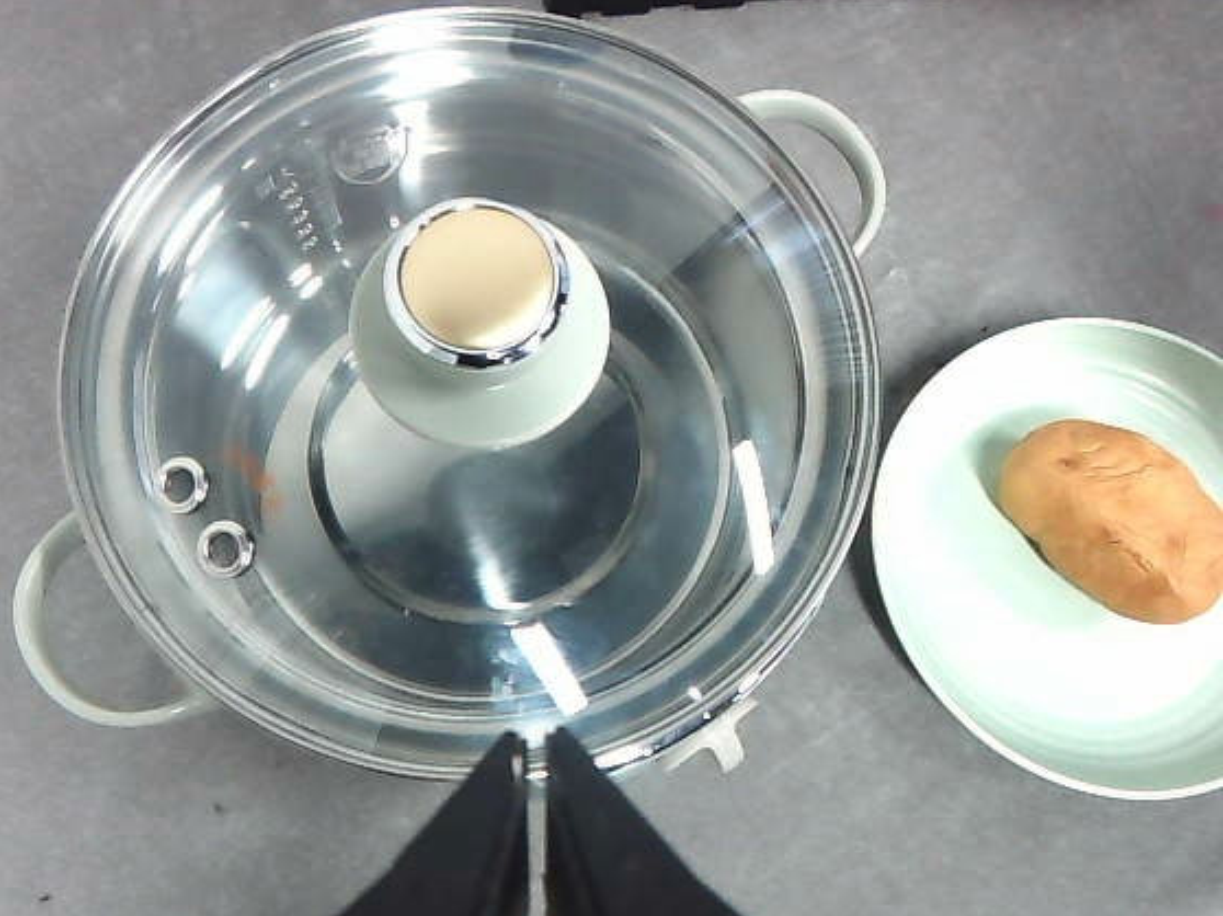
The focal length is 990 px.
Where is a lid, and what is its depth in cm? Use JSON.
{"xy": [397, 594], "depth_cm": 38.6}
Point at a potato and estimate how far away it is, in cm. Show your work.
Position in the image: (1118, 513)
Edge pixels: (1075, 581), (1165, 452)
Size in pixels = sqrt((1165 - 1075)^2 + (581 - 452)^2) = 157 px
True size: about 6.2 cm
Depth = focal length * true size / size in pixels = 990 * 6.2 / 157 = 39.1 cm
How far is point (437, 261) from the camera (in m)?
0.249
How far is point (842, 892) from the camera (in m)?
0.406
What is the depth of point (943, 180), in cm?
48.1
